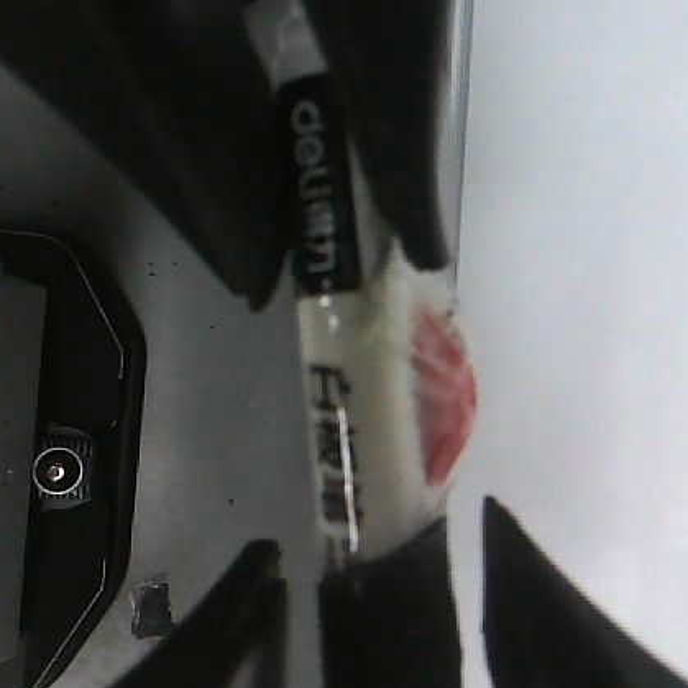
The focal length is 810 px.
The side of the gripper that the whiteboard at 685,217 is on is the right.
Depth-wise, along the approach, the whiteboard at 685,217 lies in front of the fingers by 9.4 inches.
